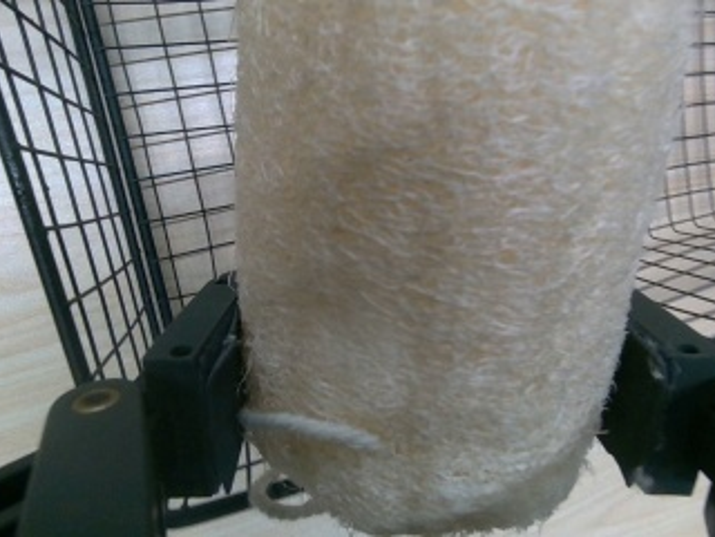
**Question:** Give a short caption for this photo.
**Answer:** Gripper holding a loofah over a wire basket

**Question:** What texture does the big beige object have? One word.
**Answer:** Fibrous

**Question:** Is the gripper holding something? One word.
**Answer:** Yes

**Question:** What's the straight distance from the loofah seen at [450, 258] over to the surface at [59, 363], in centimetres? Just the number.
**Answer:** 15

